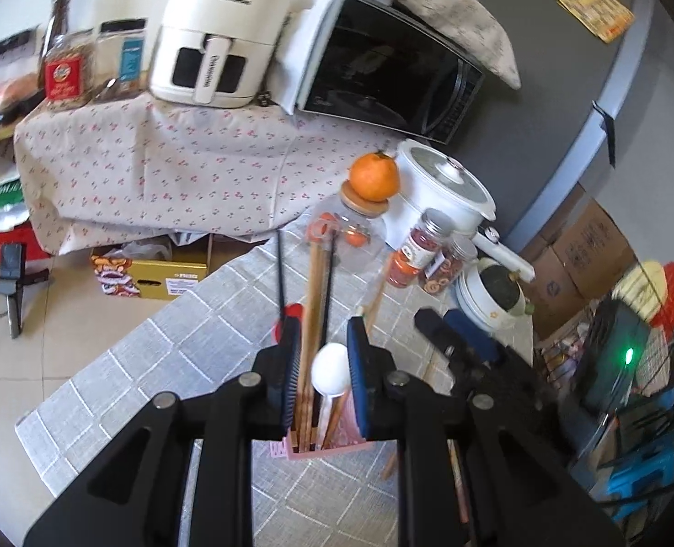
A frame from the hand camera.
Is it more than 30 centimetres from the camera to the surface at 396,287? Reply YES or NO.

YES

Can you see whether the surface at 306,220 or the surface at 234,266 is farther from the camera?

The surface at 306,220

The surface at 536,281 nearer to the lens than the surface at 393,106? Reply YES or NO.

NO

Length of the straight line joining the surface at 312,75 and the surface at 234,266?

34.9 centimetres

